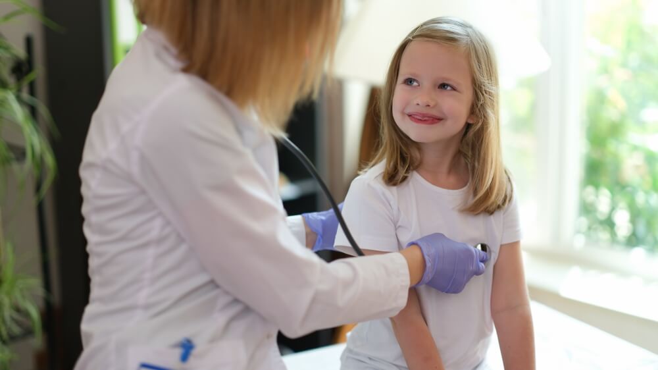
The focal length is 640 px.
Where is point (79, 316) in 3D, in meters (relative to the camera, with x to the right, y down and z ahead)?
(-0.88, 0.46, 2.27)

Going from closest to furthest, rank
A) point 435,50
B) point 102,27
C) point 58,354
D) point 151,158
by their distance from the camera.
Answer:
point 151,158, point 435,50, point 102,27, point 58,354

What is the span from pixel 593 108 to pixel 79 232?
1956 mm

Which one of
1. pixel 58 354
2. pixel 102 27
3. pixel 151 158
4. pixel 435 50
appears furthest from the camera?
pixel 58 354

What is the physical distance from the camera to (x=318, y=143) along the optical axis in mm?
2572

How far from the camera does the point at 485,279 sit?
4.38 ft

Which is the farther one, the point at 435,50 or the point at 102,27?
the point at 102,27

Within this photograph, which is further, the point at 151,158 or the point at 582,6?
the point at 582,6

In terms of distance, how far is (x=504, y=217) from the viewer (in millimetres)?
1339

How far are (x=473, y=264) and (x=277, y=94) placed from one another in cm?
51

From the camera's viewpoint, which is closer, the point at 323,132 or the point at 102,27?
the point at 102,27

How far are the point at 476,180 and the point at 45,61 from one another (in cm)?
160

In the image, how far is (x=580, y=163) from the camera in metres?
2.54

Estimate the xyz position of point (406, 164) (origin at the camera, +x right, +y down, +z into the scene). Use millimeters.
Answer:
(159, -41, 1318)

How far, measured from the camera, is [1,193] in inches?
85.7

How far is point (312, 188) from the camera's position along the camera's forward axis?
2.68 m

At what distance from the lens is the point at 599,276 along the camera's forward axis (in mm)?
2387

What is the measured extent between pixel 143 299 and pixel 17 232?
157 cm

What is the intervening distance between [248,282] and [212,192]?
5.6 inches

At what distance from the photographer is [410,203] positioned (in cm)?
130

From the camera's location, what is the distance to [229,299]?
3.29 feet

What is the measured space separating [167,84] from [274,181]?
237 mm

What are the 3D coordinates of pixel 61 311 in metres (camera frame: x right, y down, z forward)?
(-0.97, 0.46, 2.34)
